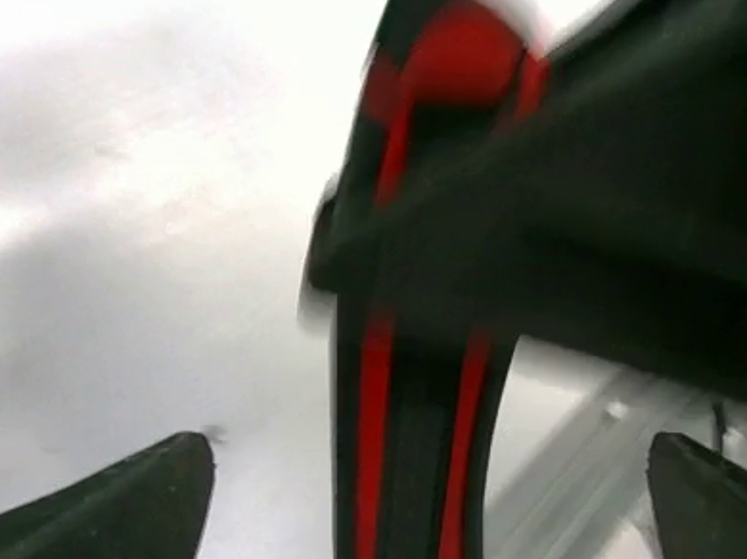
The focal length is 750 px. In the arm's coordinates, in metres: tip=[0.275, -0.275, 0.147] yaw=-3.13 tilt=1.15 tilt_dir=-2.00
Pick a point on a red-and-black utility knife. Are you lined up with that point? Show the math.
Red-and-black utility knife: pixel (454, 73)
Spot straight below the gripper: (428, 448)
Error right in the picture ≈ -0.018 m (measured in the arm's xy plane; from this camera angle, the point appears right of the landing spot)
Error up in the picture ≈ 0.061 m
Picture right, in the arm's axes = (cos(yaw), sin(yaw)) = (cos(-3.13), sin(-3.13)) = (-1.000, -0.012)
Picture up, in the arm's axes = (-sin(yaw), cos(yaw)) = (0.012, -1.000)
Move = error right × picture right + error up × picture up = -0.018 × (-1.000, -0.012) + 0.061 × (0.012, -1.000) = (0.019, -0.061) m
New position = tip + move = (0.275, -0.275) + (0.019, -0.061) = (0.294, -0.336) m
Length of the move = √(0.019² + (-0.061)²) = 0.064 m
Lined up (within 0.02 m)? 0.064 ≥ 0.02, so no
